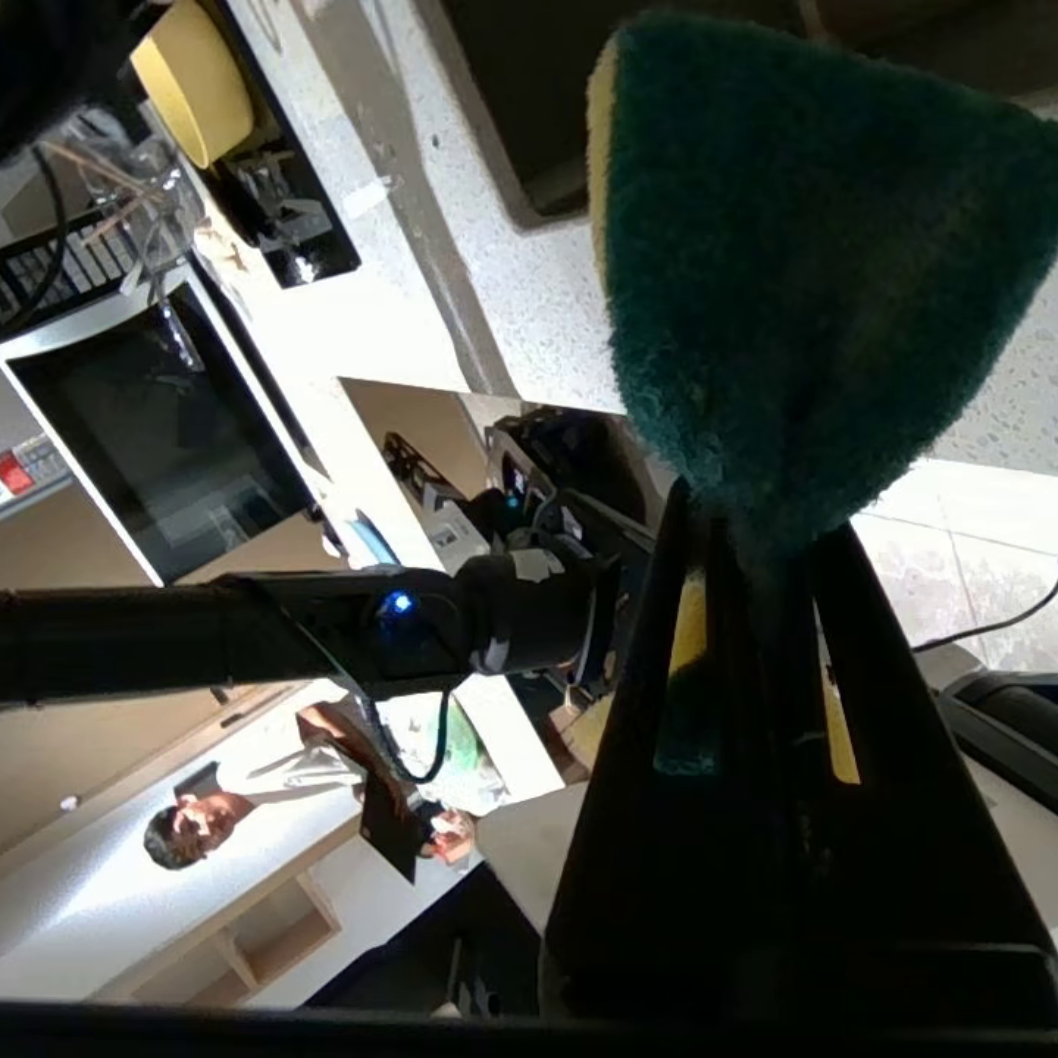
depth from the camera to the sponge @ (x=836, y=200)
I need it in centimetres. Approx. 9.3 cm.
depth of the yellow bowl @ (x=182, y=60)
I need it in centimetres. Approx. 64.8 cm.
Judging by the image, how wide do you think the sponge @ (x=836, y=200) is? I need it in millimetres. Approx. 42 mm.
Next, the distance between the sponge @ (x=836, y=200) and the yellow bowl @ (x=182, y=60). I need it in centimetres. Approx. 71.6 cm.
